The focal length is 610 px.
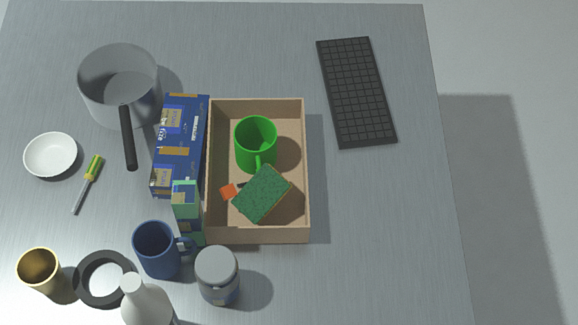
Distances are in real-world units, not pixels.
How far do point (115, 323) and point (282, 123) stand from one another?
53.9 centimetres

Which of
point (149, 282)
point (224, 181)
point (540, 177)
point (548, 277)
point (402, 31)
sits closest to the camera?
point (149, 282)

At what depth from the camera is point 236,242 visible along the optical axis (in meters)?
1.200

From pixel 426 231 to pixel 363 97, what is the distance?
336mm

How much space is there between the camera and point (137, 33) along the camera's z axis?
147.2 cm

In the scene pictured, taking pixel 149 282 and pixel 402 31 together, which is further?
pixel 402 31

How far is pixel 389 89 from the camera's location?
1408 millimetres

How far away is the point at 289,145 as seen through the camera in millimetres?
1320

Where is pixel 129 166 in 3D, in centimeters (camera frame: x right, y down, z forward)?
(-30.0, 0.7, 114.8)

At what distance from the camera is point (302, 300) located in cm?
115.1

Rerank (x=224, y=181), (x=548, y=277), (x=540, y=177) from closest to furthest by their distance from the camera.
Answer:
(x=224, y=181) → (x=548, y=277) → (x=540, y=177)

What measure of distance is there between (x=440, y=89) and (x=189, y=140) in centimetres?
126.6

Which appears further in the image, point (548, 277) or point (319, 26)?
point (548, 277)

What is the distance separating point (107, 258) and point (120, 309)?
23.9 cm

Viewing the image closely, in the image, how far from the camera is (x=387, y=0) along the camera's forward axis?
8.087 feet

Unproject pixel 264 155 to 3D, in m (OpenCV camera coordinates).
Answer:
(-0.048, -0.015, 1.220)

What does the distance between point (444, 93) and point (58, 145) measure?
4.693 feet

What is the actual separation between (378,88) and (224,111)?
355mm

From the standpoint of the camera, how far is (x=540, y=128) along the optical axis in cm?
216.9

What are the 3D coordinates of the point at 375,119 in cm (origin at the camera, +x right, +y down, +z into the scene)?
(19.1, -9.4, 134.4)

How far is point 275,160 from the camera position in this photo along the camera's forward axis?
128.1 cm

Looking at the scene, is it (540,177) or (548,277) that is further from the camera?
(540,177)

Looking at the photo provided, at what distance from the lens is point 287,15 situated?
1515mm
